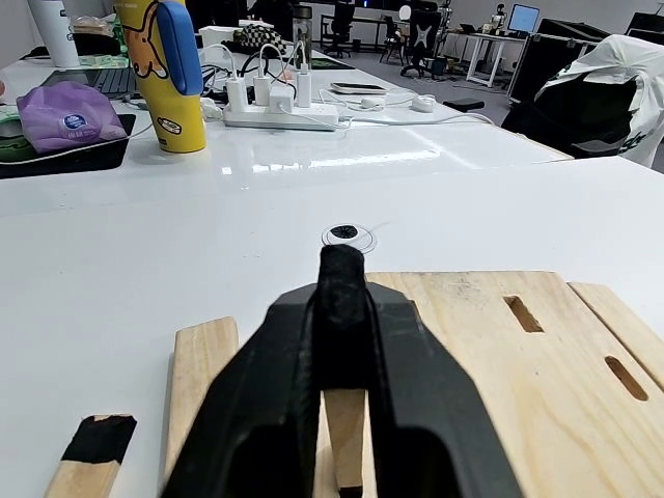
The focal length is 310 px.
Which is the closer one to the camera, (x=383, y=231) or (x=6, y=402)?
(x=6, y=402)

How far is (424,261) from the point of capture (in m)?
0.307

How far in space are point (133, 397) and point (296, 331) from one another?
0.168 m

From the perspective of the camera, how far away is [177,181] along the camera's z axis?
0.412m

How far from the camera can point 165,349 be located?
0.212 metres

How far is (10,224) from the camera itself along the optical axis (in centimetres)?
31.3

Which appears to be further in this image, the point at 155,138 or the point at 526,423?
the point at 155,138

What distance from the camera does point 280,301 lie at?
8.4 centimetres

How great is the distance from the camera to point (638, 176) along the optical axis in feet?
1.742

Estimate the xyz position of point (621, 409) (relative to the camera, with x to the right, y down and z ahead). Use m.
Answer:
(0.159, 0.078, 0.175)

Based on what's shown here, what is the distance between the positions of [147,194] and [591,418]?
17.95 inches

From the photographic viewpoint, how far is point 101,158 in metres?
0.454

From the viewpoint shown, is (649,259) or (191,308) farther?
(649,259)

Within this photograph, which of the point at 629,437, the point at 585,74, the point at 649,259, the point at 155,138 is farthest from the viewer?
the point at 585,74

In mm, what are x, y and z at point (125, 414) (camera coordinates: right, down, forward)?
(-119, 80, 175)

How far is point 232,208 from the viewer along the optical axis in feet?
1.197

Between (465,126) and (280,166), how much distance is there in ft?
1.585

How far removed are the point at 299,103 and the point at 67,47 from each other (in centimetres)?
85.9

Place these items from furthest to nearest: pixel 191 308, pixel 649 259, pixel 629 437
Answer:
1. pixel 649 259
2. pixel 191 308
3. pixel 629 437

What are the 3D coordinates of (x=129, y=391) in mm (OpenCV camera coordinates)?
(-125, 72, 188)

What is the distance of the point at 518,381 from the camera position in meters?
0.183

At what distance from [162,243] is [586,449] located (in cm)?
34.9
